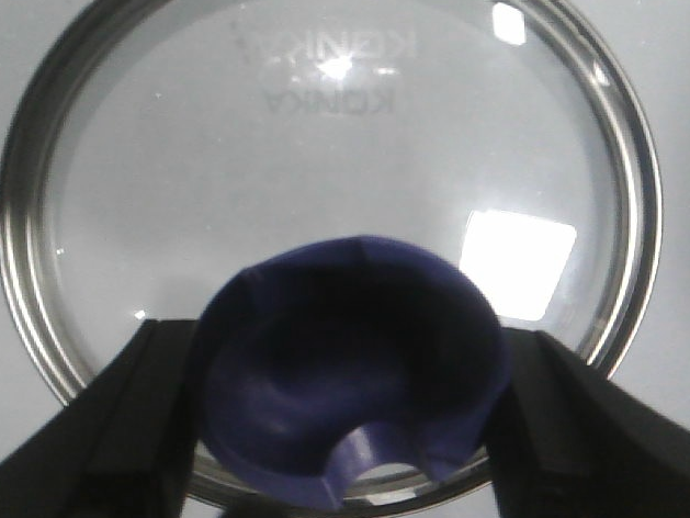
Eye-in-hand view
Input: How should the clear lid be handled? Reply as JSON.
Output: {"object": "clear lid", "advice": "Grip it gently and avoid knocking or dropping it, as it may be glass."}
Input: Which is nearer to us in this shot, the surface at (31, 371) or the surface at (263, 468)?
Output: the surface at (263, 468)
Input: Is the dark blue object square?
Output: No, the dark blue object is a rounded ring with a notch in it.
Input: As seen in the photo, which lies farther from the camera: the surface at (410, 340) or the surface at (558, 313)?
Output: the surface at (558, 313)
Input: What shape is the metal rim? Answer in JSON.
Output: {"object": "metal rim", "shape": "circular"}
